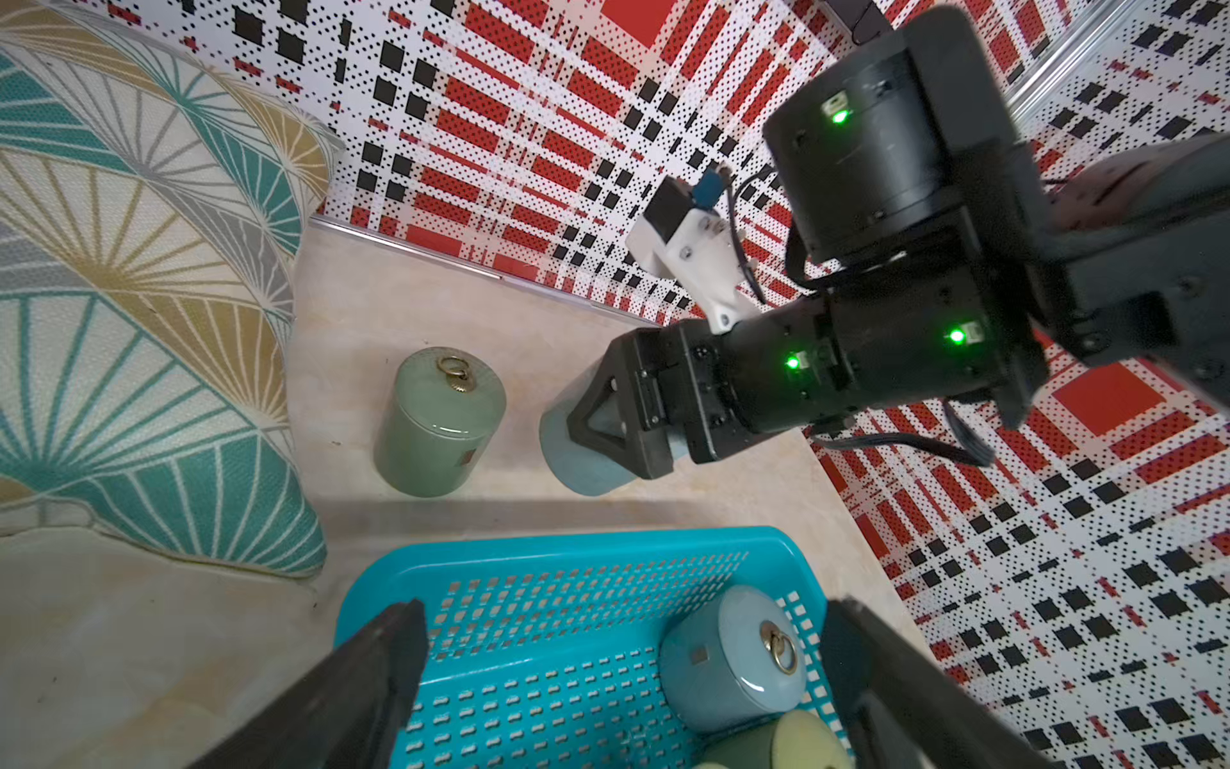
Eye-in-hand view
(1) What is the longest dimension of the green canister at 446,402 (mm)? Number only.
Solution: 113
(2) the green canister at 446,402 how wide
Answer in mm. Number only.
Solution: 72
(3) How far does the camera sit from the grey canister at 732,668 (mm)? Number only.
Solution: 297
(4) Please estimate the real-world length of the grey canister at 732,668, taking its longest visible dimension. Answer in mm. Number only.
Solution: 112
